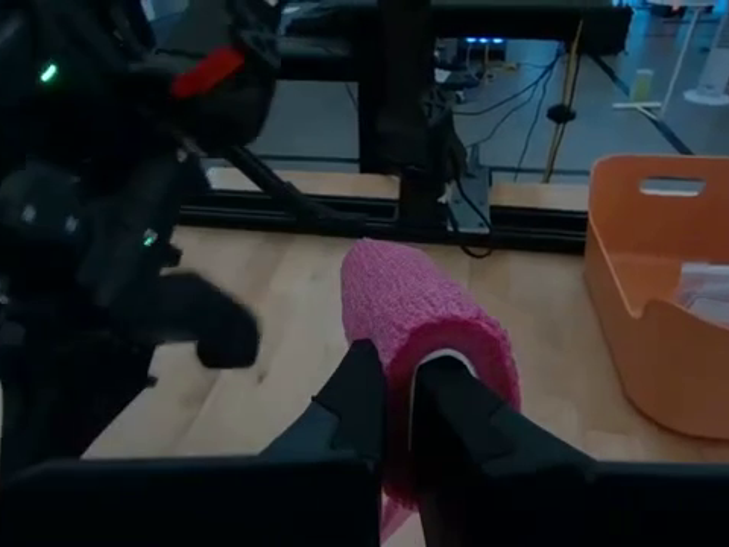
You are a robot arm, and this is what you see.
* **larger camera distance the surface at (100, 341) or the surface at (705, 135):** surface at (705, 135)
* **the surface at (337, 145) camera depth (feet):** 9.3
* **the surface at (675, 120) depth estimate (feet):** 10.5
* **the surface at (272, 145) observed depth (feet):** 9.5
* **depth reading for the surface at (313, 163) (feet):** 8.9
* **the surface at (647, 149) distance from lens (feet):** 9.3
